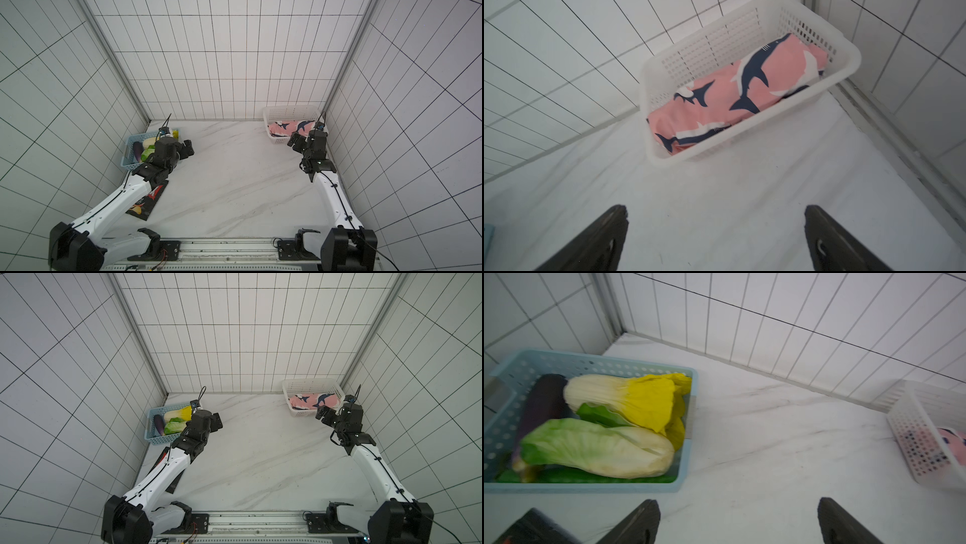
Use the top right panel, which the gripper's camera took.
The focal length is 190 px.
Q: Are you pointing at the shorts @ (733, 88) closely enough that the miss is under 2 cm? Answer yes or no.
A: No.
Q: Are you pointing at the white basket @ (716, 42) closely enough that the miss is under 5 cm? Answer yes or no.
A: Yes.
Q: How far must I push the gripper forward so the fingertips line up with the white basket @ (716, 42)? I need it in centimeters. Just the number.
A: 41.0
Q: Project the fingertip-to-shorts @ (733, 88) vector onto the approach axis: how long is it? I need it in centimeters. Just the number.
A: 24.6
